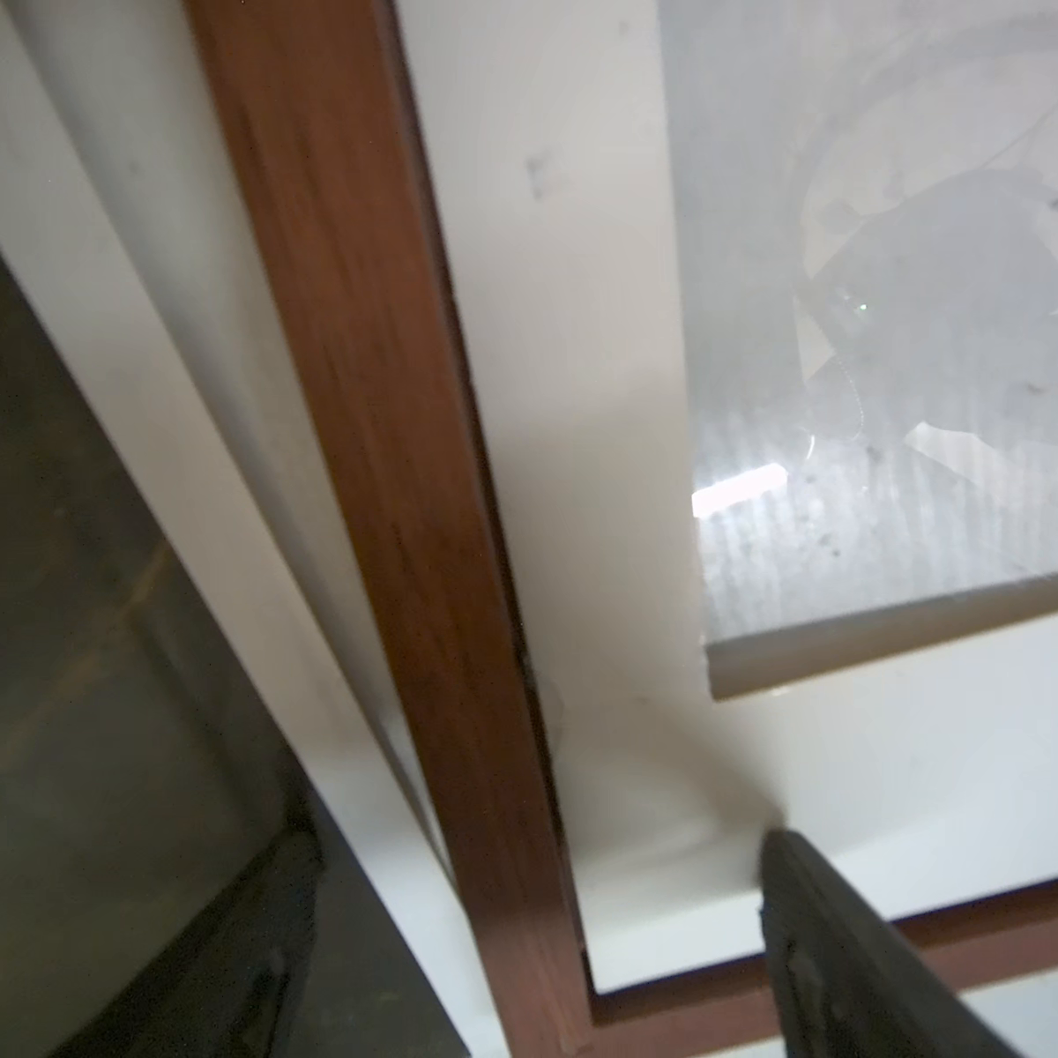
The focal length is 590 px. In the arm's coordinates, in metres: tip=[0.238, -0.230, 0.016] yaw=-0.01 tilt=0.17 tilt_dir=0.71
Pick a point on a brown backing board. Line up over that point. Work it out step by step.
Brown backing board: pixel (305, 63)
Spot straight below the gripper: (536, 868)
Gap right in the image ≈ -0.022 m
Gap up in the image ≈ 0.100 m
Image right, in the arm's axes = (cos(yaw), sin(yaw)) = (cos(-0.01), sin(-0.01)) = (1.000, -0.010)
Image up, in the arm's axes = (-sin(yaw), cos(yaw)) = (0.010, 1.000)
Move = gap right × image right + gap up × image up = -0.022 × (1.000, -0.010) + 0.100 × (0.010, 1.000) = (-0.021, 0.100) m
Target = tip + move = (0.238, -0.230) + (-0.021, 0.100) = (0.217, -0.130) m
Length of the move = √((-0.021)² + 0.100²) = 0.102 m
Lined up already (within 0.02 m)? 0.102 ≥ 0.02, so no
